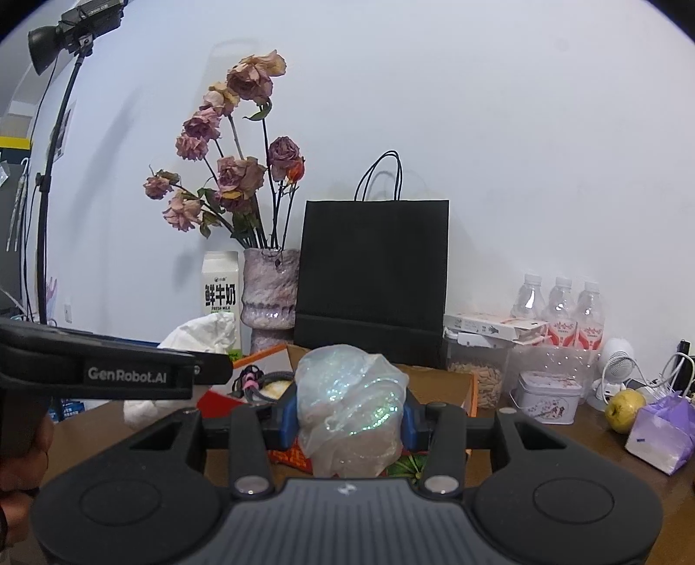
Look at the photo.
Prompt: Find the distance between point (555, 320) and the camera.
Response: about 19.0 inches

Prompt: Please determine how far apart point (289, 357) and point (246, 235) are.
Response: about 9.5 inches

Prompt: what is distance of point (289, 357) to the camera
Response: about 22.2 inches

Prompt: Give me the range from the camera to point (399, 342).
Response: about 19.8 inches

